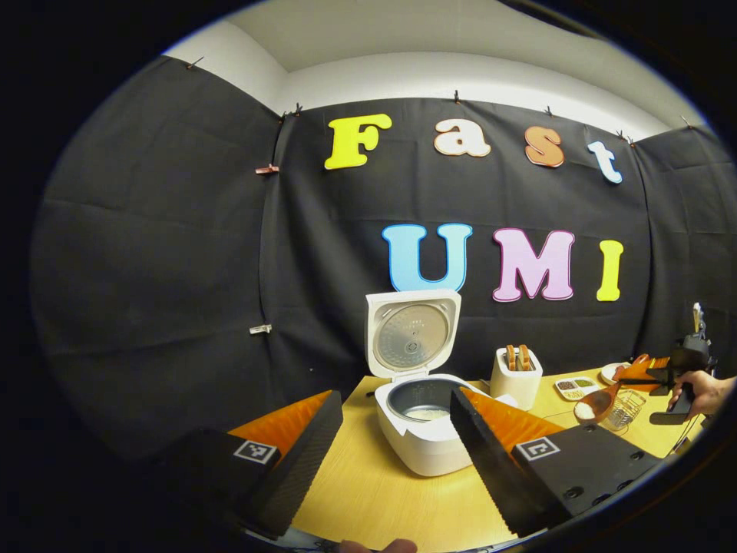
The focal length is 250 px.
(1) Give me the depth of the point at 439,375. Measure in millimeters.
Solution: 594 mm
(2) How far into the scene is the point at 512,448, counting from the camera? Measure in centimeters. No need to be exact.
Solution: 6 cm
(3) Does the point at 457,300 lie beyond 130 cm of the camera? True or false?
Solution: false
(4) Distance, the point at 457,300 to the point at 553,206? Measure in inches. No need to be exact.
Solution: 27 in
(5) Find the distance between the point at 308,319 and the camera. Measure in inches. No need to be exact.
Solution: 38 in
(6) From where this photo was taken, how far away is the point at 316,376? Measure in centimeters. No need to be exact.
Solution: 98 cm
